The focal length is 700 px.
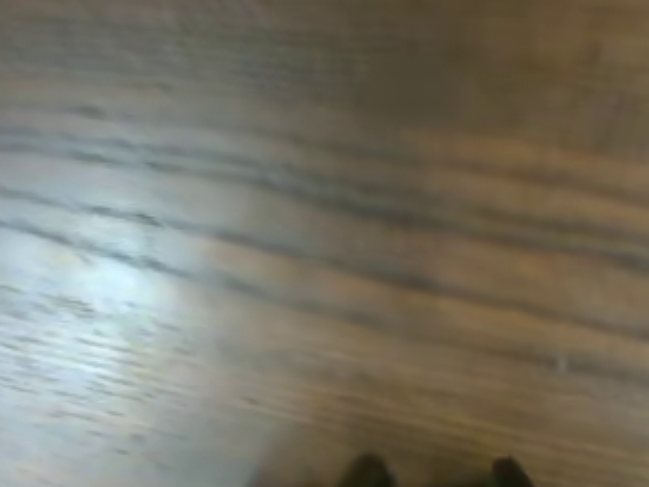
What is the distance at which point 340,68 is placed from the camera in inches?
4.24

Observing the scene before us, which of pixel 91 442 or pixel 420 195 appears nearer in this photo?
pixel 420 195

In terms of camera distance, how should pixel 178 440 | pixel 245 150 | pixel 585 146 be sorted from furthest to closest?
1. pixel 178 440
2. pixel 245 150
3. pixel 585 146

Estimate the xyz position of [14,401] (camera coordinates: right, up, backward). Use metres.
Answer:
(-0.070, -0.036, -0.174)

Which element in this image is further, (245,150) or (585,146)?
(245,150)

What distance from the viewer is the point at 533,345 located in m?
0.114

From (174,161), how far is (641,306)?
0.082 metres

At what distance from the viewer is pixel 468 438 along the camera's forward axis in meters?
0.127

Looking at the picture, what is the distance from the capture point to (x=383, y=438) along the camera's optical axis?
0.442ft

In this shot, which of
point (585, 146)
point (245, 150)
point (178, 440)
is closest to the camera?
point (585, 146)

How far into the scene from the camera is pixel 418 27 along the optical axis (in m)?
0.100

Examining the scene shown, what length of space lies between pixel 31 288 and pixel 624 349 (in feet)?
0.386

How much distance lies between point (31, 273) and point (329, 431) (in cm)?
6.9

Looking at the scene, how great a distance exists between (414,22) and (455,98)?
12 mm

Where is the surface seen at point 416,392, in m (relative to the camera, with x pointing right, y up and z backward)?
(0.017, -0.027, -0.127)

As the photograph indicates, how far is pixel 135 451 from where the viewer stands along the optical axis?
0.542 feet

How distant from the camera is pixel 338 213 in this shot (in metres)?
0.118

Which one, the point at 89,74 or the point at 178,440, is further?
the point at 178,440

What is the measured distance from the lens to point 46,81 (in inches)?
5.16

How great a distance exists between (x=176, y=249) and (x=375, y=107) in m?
0.050

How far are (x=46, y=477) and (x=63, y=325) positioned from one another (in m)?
0.049

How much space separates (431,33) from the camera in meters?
0.100

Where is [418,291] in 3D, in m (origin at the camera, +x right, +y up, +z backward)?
(0.016, -0.008, -0.118)
